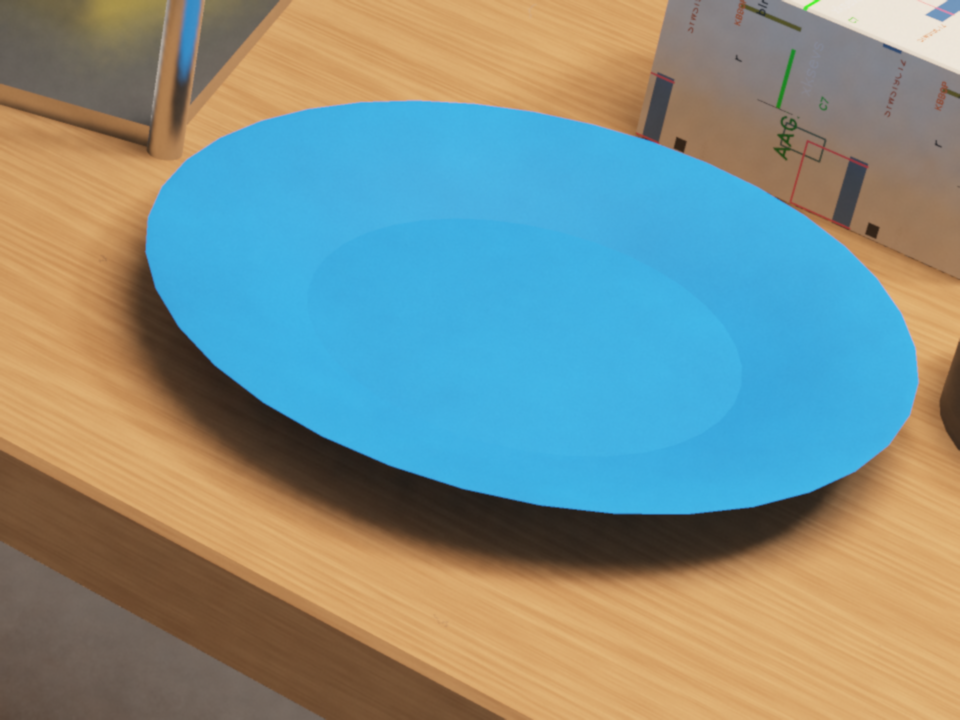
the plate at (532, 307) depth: 74.3 centimeters
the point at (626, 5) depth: 94.9 centimeters
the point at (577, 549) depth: 65.3 centimeters
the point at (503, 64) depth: 88.7 centimeters
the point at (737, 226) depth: 78.7 centimeters
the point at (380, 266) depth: 74.7 centimeters
